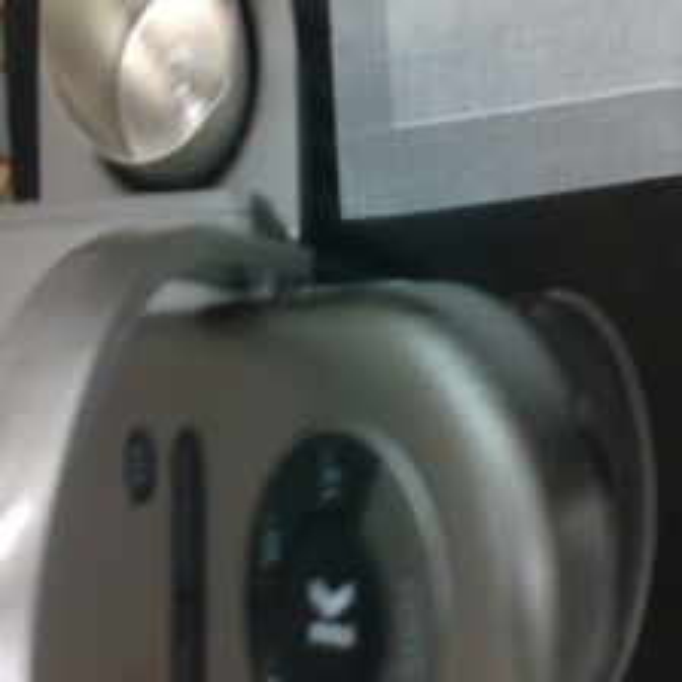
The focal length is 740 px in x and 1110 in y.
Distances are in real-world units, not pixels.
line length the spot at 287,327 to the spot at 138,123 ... 29 cm
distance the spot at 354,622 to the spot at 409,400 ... 4 cm
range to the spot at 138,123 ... 45 cm
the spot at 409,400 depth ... 17 cm
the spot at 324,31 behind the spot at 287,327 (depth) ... 35 cm
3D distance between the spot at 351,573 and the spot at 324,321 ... 4 cm
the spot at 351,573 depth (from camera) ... 17 cm
